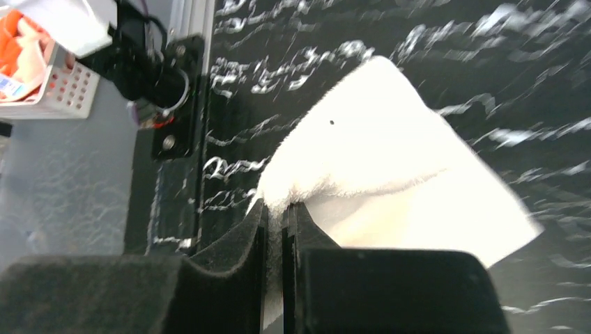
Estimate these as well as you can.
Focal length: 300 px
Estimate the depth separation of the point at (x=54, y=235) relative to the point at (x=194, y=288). 0.454 meters
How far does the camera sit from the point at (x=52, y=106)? 0.479 meters
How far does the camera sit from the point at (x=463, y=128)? 0.290 meters
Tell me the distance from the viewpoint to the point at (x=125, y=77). 0.343 meters
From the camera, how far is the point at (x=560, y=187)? 0.250 meters
